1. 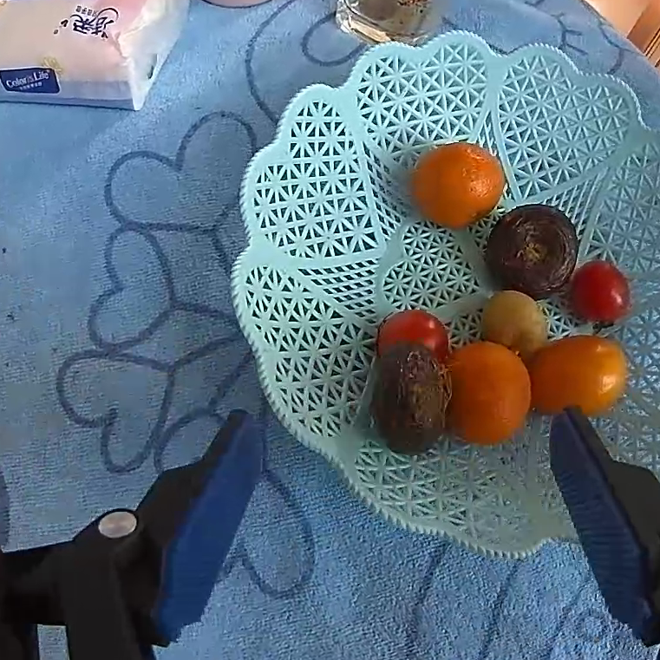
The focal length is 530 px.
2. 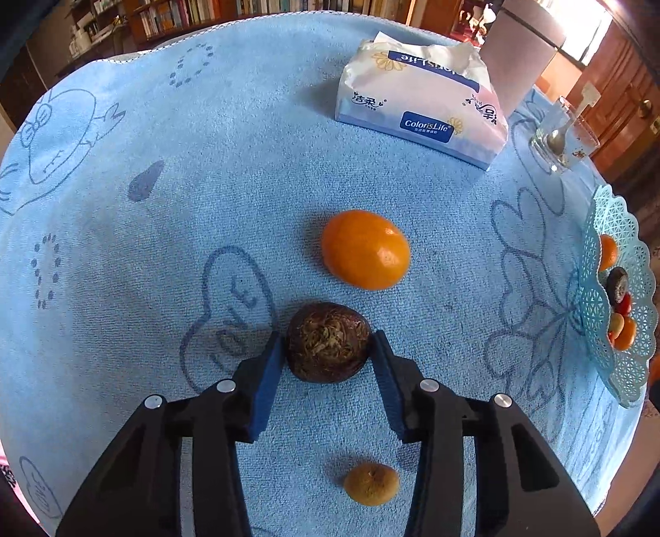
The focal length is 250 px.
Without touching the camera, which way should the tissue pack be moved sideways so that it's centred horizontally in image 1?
right
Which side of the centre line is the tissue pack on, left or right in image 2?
right
